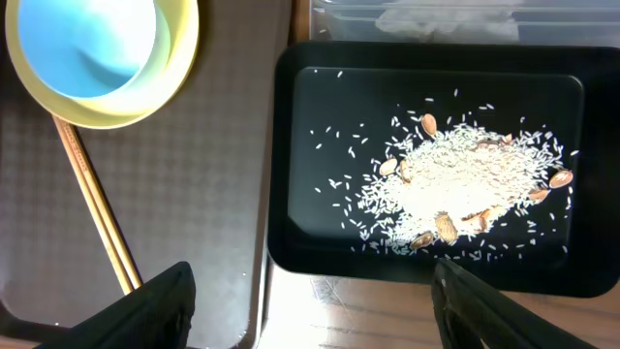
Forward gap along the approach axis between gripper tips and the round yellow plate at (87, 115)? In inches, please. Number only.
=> 8.6
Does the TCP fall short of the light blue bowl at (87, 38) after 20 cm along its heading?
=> Yes.
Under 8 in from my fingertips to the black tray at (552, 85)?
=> No.
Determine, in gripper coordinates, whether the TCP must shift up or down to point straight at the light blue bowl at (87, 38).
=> up
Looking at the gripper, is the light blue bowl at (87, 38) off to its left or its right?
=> left
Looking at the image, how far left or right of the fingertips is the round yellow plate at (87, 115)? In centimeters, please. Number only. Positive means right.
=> -21.0
